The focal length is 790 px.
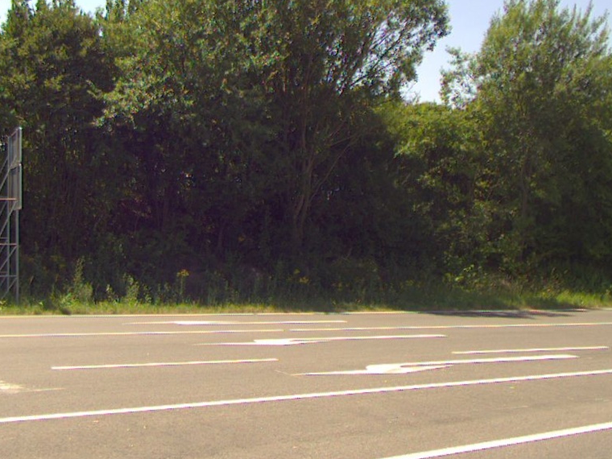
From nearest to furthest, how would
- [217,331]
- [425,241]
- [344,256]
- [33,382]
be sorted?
1. [33,382]
2. [217,331]
3. [344,256]
4. [425,241]

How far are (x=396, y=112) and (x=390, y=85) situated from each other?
8.09m

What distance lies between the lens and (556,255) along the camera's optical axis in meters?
34.1

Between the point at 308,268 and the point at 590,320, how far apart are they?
9.83m

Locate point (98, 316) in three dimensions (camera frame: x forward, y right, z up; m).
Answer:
(15.08, -4.05, -1.63)

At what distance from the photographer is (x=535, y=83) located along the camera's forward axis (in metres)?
29.7

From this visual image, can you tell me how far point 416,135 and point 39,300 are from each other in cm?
1643

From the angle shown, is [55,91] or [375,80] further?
[375,80]

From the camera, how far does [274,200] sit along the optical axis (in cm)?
2659

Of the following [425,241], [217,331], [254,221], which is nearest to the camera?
[217,331]

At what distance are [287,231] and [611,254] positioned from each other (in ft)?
51.7

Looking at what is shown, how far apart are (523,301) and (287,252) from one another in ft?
23.5

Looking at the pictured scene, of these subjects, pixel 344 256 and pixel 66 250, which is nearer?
pixel 66 250

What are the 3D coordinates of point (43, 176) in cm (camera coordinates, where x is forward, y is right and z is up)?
(2199, -756, 148)

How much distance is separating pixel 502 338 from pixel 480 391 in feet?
16.5

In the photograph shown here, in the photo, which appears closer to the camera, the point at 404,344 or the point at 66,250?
the point at 404,344

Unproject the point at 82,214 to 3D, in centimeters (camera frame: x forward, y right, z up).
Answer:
(2342, -679, 45)

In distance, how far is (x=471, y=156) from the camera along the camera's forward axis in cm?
2961

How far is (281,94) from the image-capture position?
82.6 ft

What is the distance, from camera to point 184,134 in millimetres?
21792

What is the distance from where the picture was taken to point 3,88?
21.3 metres

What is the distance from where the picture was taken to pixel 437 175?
32550 millimetres

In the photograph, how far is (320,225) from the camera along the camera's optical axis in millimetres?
28546
